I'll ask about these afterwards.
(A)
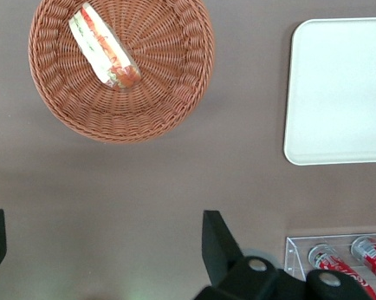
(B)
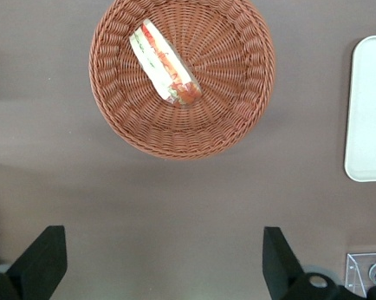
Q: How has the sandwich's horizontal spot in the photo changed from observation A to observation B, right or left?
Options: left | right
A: right
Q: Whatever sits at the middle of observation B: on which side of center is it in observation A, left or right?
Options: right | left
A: left
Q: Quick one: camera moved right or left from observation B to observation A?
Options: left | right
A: right
